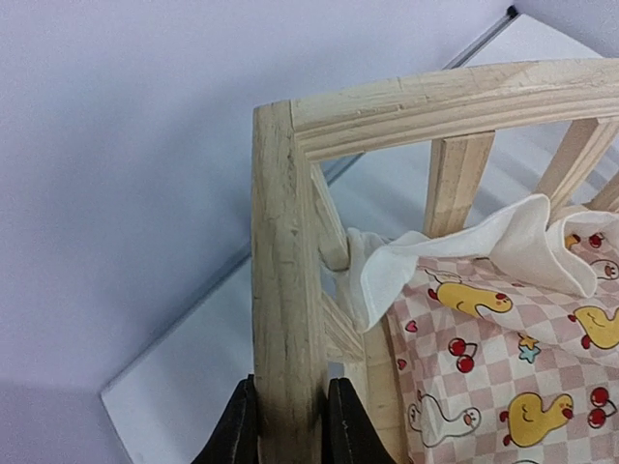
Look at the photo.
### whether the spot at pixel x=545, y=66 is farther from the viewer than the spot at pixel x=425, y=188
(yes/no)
no

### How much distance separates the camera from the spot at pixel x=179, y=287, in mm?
roughly 416 millimeters

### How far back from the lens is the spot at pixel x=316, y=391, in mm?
roughly 82 millimeters

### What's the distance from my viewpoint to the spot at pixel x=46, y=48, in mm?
roughly 161 millimeters

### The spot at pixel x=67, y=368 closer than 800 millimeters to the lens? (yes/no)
yes

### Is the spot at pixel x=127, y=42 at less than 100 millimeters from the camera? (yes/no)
no

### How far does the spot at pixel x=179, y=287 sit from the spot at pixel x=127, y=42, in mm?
roughly 311 millimeters

